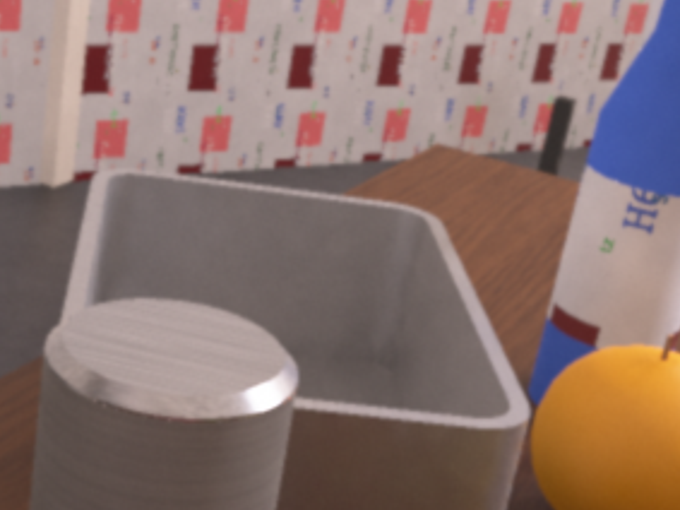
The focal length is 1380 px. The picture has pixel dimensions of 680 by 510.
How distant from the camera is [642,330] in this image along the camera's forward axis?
619 millimetres

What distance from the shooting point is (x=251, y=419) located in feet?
1.100

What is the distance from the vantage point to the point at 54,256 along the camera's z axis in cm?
282.6

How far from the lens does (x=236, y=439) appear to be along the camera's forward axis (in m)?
0.335

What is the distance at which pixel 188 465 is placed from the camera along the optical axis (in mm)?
331

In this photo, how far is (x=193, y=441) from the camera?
0.329 metres

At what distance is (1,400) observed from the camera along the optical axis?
1.853ft

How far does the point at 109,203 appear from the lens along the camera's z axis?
0.610 m

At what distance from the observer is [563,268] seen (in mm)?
636
